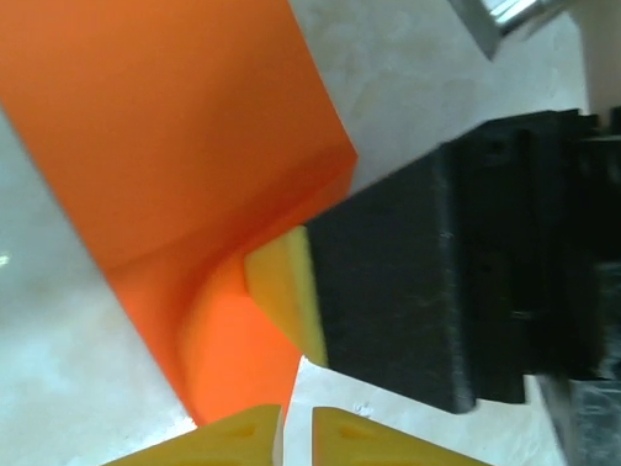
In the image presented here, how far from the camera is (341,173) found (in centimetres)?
18.1

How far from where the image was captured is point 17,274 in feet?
0.438

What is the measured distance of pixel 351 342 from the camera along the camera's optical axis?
10.6cm

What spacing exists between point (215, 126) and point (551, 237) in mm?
107

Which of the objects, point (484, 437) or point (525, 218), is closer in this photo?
point (525, 218)

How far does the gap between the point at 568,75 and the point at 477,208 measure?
178mm

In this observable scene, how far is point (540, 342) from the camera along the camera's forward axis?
0.313 ft

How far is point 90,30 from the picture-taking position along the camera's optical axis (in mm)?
139

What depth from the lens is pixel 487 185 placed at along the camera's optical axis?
0.098m

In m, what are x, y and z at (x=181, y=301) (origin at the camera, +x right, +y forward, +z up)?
(-0.042, 0.156, -0.022)

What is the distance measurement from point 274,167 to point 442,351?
0.304 feet

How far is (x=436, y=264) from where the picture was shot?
9.7cm

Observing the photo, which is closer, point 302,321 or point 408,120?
point 302,321

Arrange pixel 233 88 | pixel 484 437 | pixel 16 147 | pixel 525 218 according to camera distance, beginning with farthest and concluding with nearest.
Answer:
pixel 484 437, pixel 233 88, pixel 16 147, pixel 525 218

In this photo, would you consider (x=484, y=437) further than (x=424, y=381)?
Yes

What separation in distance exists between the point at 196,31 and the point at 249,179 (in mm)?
49

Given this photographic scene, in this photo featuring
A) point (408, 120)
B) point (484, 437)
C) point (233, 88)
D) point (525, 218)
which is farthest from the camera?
point (484, 437)

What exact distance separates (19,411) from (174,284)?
5.7cm

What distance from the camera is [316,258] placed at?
0.352 feet

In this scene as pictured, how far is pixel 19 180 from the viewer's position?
0.133 m

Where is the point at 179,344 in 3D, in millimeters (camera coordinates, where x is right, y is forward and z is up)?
(-43, 156, -36)

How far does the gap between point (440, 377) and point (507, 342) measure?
1.5 cm

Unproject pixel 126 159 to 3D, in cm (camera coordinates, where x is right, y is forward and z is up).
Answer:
(-5.6, 14.6, 2.2)
